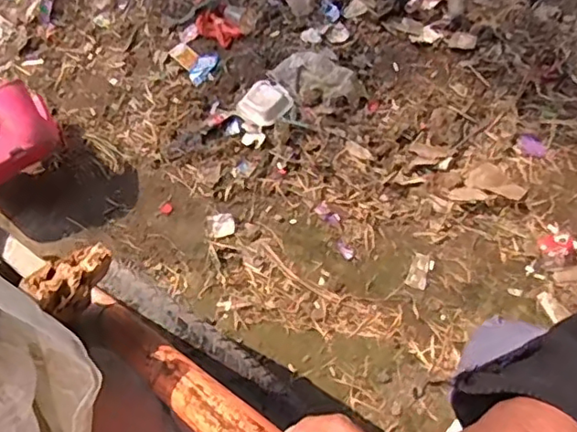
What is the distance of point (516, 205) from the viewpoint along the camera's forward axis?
1.607 meters

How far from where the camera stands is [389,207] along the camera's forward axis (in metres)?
1.630

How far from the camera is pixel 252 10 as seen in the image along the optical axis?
1836 millimetres

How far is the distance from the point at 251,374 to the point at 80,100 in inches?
46.22

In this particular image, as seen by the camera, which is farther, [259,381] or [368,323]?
[368,323]

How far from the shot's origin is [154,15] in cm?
184.6

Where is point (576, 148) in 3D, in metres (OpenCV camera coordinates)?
(0.798, -0.187, 1.696)

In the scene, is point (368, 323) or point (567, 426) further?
point (368, 323)

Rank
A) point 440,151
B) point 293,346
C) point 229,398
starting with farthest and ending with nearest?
point 440,151 → point 293,346 → point 229,398

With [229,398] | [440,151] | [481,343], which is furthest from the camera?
[440,151]

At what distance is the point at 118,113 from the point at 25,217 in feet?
1.350

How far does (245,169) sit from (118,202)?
375 millimetres

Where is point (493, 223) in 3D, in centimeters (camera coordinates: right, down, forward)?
(54.3, 2.1, 160.4)

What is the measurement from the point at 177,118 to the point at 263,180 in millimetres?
330

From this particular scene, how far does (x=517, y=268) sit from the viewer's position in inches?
61.74

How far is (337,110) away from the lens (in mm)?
1714

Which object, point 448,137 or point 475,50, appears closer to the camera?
point 448,137

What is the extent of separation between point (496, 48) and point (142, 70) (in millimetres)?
1070

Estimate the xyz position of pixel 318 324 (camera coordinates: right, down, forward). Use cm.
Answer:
(7.6, 28.1, 151.4)

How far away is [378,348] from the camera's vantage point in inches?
59.03

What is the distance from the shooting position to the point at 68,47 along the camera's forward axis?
1.817 meters

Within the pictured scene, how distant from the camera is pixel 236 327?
1513mm

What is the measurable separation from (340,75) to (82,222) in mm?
858
